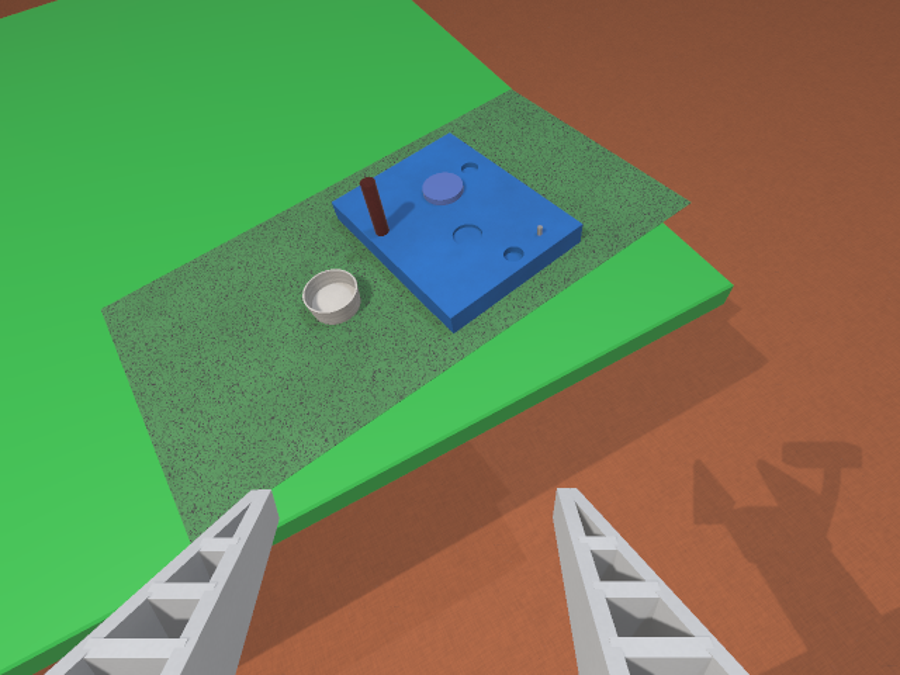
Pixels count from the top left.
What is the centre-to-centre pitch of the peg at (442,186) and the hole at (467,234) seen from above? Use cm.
~6.4 cm
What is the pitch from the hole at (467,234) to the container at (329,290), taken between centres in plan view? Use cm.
~13.0 cm
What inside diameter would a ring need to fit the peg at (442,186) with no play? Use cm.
~3.9 cm
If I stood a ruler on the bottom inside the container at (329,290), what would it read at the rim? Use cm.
~1.5 cm
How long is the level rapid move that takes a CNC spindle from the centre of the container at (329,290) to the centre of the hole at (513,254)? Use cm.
~16.0 cm
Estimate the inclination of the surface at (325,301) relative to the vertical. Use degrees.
~90°
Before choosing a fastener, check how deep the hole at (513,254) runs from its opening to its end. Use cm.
~0.7 cm
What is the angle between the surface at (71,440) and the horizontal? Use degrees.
~0°
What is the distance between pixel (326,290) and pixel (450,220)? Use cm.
~12.9 cm
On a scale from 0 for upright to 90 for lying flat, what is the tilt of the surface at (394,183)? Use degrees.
~90°
